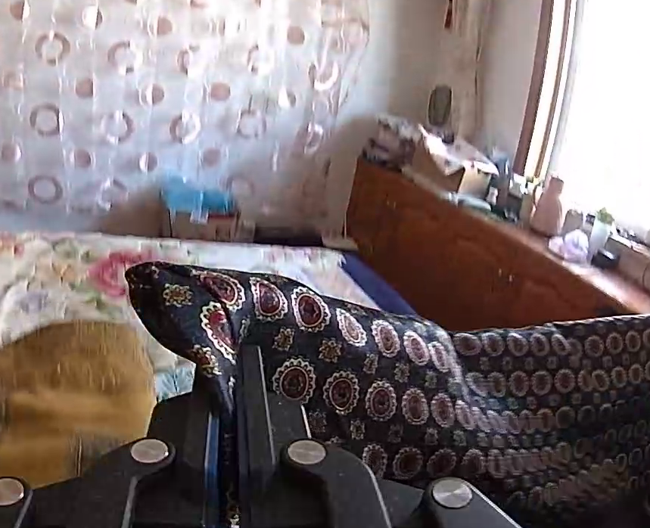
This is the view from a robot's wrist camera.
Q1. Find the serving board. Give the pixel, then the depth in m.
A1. Not visible.

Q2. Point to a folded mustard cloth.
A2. (x=43, y=403)

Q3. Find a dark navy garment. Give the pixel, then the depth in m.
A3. (x=527, y=389), 0.2 m

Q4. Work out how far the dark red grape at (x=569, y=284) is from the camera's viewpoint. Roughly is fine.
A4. Not found.

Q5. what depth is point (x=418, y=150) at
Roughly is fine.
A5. 2.1 m.

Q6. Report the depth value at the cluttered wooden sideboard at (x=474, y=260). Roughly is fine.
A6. 1.8 m.

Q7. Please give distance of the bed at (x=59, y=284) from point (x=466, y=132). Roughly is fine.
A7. 2.0 m.

